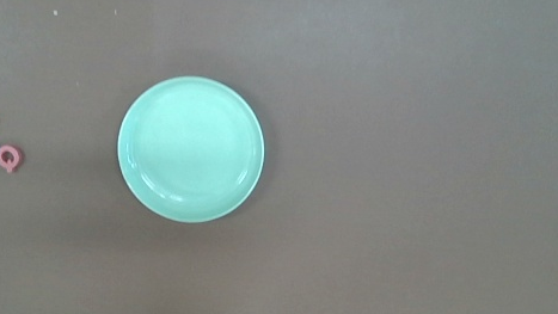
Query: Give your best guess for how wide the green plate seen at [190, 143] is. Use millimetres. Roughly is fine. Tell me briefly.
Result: About 197 mm.
